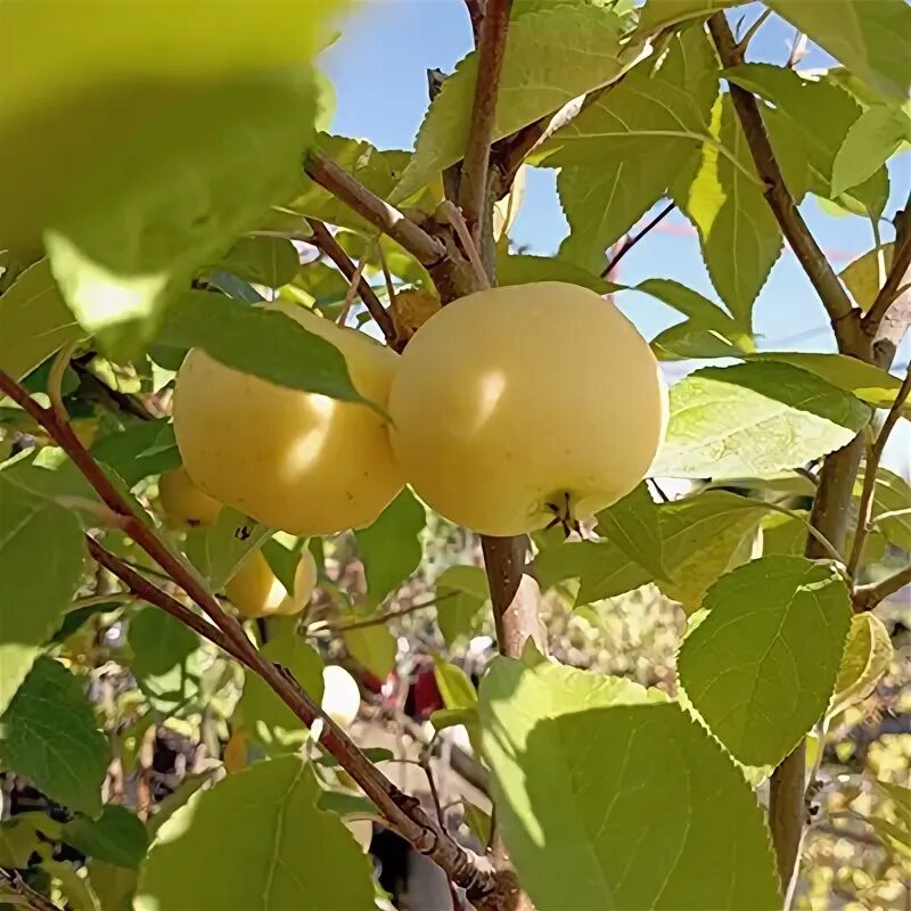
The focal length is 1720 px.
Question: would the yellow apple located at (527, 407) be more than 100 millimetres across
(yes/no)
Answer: no

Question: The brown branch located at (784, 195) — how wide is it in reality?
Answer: 7 millimetres

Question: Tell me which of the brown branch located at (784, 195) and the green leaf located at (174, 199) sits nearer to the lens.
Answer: the green leaf

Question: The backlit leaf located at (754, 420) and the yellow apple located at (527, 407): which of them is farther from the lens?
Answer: the backlit leaf

